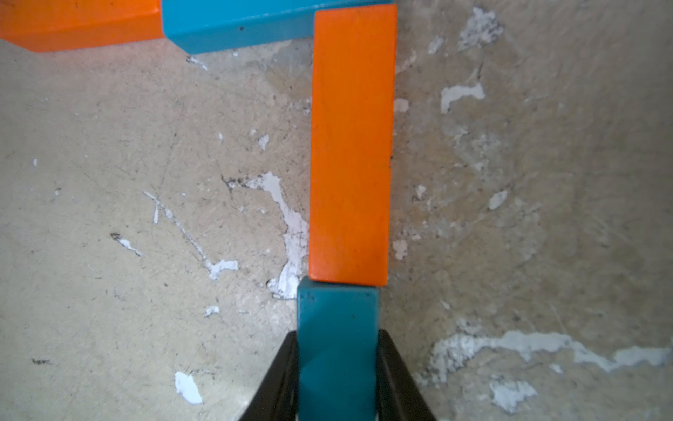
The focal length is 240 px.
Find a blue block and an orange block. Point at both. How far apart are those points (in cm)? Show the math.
Blue block: at (337, 309), depth ~ 8.4 cm
Orange block: at (356, 34), depth ~ 8.0 cm
Difference in the image plane ~ 8.9 cm
Depth difference = 8.4 - 8.0 = 0.4 cm
Total distance = sqrt(difference in the image plane**2 + depth difference**2) = sqrt(8.9**2 + 0.4**2) = 8.9 cm
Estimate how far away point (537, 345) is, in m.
0.09
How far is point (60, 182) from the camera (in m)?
0.12
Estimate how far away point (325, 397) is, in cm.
8.5
